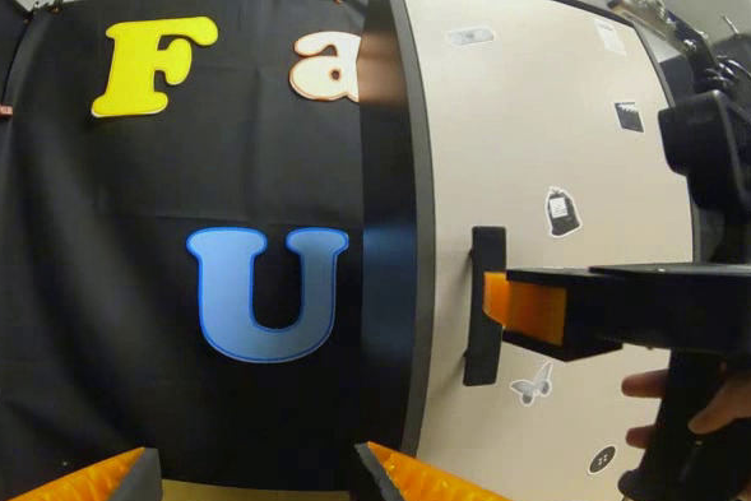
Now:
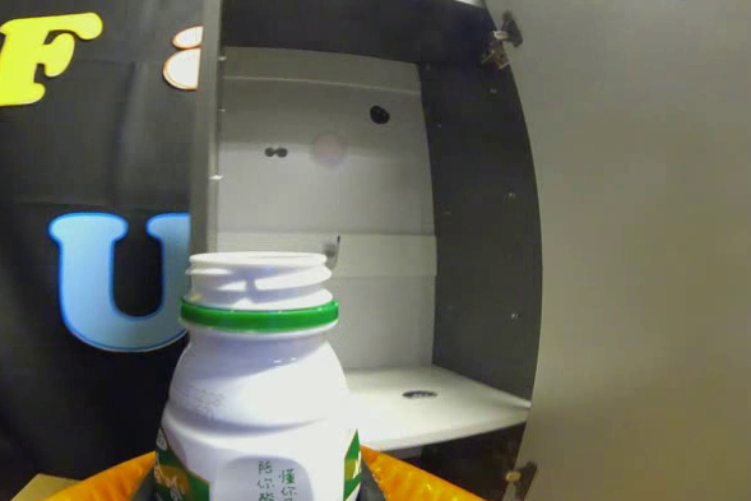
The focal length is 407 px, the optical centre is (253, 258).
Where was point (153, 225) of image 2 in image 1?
[293, 239]
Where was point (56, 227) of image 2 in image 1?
[194, 242]
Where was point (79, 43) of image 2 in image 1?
[197, 49]
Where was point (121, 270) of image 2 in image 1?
[261, 284]
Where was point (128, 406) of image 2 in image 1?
[267, 415]
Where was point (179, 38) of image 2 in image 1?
[300, 45]
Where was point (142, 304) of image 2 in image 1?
[281, 316]
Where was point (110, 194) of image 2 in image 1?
[248, 208]
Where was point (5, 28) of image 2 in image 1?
[112, 32]
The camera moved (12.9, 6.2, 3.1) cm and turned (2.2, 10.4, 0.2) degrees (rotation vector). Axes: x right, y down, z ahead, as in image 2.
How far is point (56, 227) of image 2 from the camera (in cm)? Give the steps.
Same point in image 1: (194, 242)
Lens distortion: too large to triangulate
Depth ≈ 73.0 cm
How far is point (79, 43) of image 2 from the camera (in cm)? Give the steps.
Same point in image 1: (197, 49)
Lens distortion: too large to triangulate
Depth ≈ 77.1 cm
